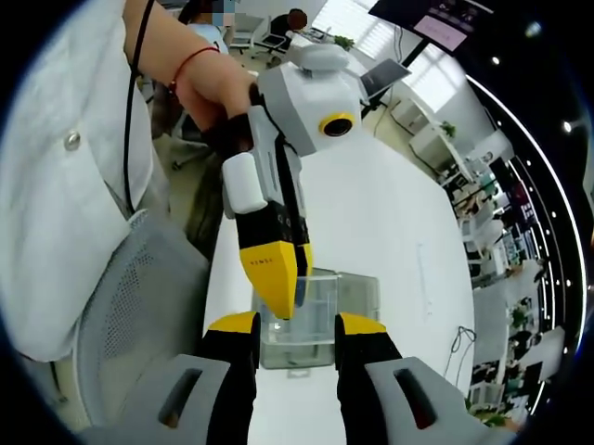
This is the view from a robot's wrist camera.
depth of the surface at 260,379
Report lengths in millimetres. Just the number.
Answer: 232
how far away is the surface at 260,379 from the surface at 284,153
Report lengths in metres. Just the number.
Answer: 0.308
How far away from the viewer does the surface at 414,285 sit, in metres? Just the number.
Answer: 0.471
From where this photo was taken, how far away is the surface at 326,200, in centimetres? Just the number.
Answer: 44.5
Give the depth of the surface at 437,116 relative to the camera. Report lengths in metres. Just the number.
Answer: 3.596
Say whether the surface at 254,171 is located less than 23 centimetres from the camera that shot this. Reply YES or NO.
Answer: YES
